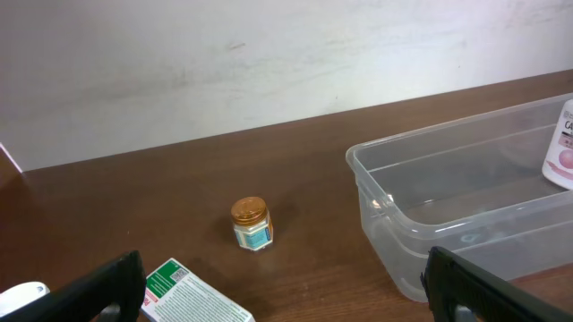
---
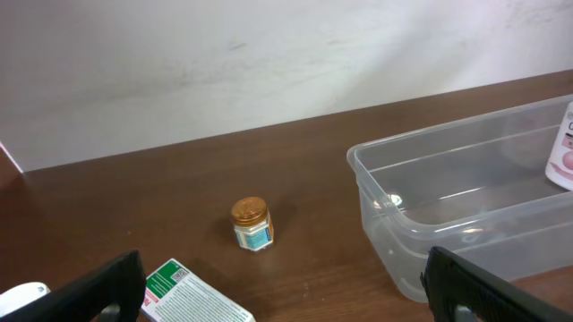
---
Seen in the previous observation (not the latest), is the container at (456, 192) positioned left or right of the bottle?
right
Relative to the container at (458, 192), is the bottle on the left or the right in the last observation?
left
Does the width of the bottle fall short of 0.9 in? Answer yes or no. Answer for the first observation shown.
no
